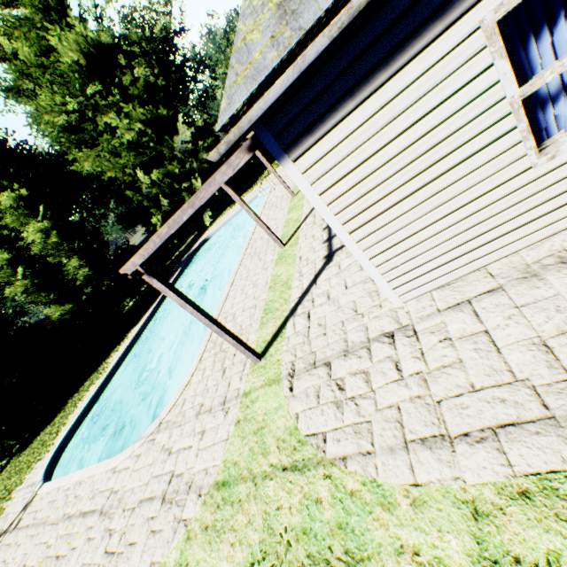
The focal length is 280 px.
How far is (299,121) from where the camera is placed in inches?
120

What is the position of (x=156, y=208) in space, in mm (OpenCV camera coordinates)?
(-13215, -7782, 29469)

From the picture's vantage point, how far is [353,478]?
3.18 metres

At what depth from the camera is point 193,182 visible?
25.9 metres

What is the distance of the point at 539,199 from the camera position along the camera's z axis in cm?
325

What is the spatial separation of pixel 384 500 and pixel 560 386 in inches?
76.2

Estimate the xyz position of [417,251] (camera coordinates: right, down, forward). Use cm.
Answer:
(181, -44, 382)

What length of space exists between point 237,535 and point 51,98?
1315 inches

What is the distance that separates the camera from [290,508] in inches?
136

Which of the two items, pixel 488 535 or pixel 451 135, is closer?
pixel 488 535

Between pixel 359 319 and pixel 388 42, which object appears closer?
pixel 388 42

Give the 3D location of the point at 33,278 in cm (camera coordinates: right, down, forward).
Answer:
(-1910, -37, 2164)

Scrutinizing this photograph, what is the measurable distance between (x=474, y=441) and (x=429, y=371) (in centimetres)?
86

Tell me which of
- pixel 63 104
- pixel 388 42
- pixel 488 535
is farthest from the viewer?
pixel 63 104

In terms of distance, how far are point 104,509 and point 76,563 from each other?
0.87 m

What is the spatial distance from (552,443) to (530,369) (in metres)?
0.66

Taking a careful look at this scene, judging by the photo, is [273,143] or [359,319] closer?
[273,143]

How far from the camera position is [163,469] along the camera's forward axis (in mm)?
5797

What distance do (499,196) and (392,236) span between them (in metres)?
1.21

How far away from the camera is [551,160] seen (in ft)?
9.86

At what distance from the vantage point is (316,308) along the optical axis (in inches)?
234

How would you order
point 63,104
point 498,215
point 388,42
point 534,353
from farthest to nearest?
point 63,104 > point 498,215 > point 534,353 > point 388,42

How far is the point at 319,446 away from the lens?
3727mm
